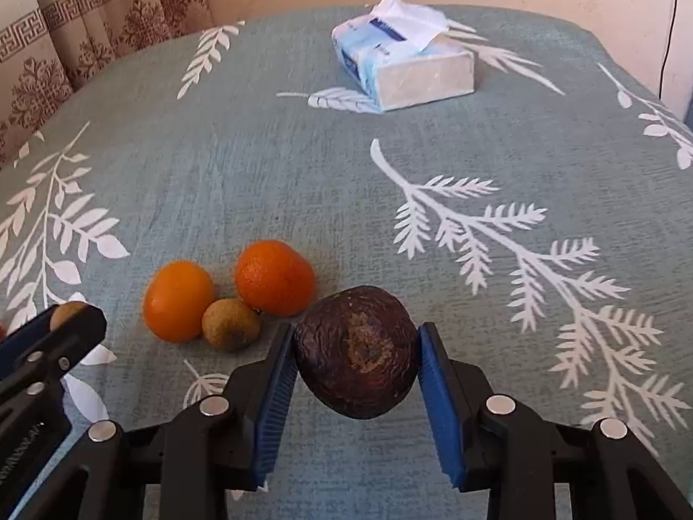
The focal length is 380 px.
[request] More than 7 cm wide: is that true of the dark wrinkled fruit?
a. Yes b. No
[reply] b. No
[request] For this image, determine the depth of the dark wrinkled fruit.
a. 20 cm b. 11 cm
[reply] b. 11 cm
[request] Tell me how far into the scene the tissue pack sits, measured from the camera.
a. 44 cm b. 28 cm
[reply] b. 28 cm
